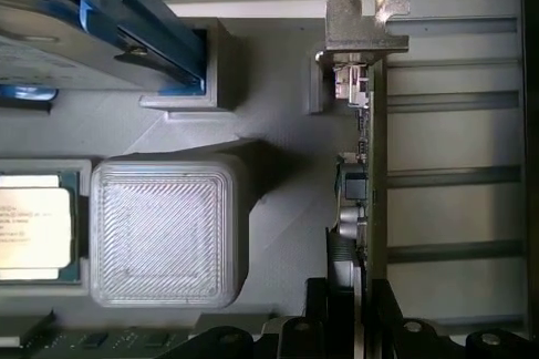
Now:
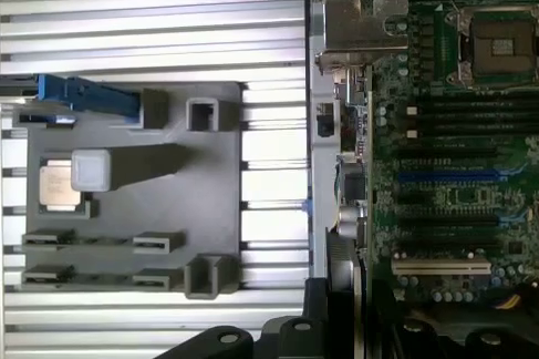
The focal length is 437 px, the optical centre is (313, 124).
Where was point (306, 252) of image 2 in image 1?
hidden
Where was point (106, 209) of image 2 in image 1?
hidden
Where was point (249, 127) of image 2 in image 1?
[402, 109]
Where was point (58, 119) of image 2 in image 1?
[20, 91]
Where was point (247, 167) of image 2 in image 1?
[398, 184]
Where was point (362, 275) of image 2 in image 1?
on the gripper
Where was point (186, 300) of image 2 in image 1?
out of view
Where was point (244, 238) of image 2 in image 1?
hidden
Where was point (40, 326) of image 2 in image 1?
out of view
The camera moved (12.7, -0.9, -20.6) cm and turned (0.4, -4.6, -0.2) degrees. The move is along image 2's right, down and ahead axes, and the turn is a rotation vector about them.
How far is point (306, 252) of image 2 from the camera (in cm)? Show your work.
In image 1: hidden, so can't triangulate
Depth ≈ 42.1 cm
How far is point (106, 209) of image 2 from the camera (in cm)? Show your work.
In image 1: hidden, so can't triangulate
Depth ≈ 42.7 cm
